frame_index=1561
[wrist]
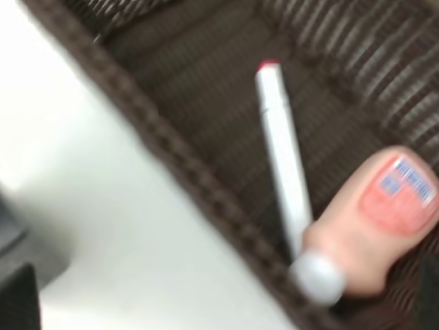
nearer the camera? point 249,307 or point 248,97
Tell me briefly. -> Closer: point 249,307
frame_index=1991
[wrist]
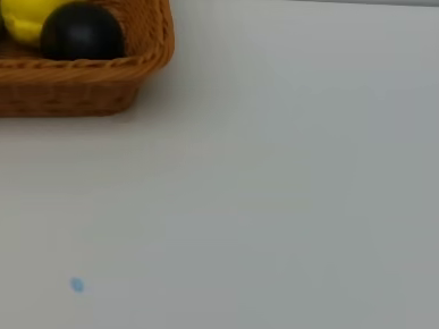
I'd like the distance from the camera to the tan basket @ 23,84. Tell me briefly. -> Its depth is about 19.2 inches.
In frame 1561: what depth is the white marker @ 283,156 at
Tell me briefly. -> Maybe 13.3 inches.
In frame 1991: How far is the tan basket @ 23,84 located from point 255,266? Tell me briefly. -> It's about 8.1 inches.
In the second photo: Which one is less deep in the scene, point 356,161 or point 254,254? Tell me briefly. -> Point 254,254 is the nearer one.
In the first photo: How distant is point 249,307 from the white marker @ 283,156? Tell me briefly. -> roughly 4.0 inches
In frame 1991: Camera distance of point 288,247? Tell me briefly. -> That's 18.8 inches.
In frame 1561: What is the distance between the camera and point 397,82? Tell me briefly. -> About 13.6 inches.
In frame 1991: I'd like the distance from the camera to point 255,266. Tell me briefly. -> Looks like 18.2 inches.
